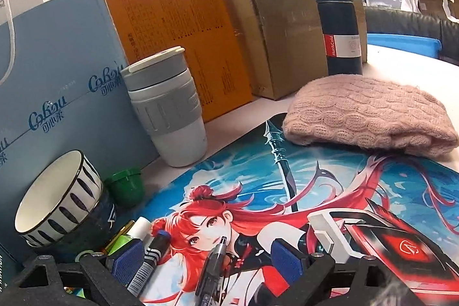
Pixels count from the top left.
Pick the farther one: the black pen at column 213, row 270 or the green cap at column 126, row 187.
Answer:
the green cap
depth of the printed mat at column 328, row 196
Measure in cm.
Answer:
20.7 centimeters
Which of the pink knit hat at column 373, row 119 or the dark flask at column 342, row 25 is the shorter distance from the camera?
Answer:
the pink knit hat
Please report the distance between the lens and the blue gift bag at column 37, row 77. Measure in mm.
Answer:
206 millimeters
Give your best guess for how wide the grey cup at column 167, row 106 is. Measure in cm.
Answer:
7.7 centimeters
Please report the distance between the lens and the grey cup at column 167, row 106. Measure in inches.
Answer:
10.2 inches
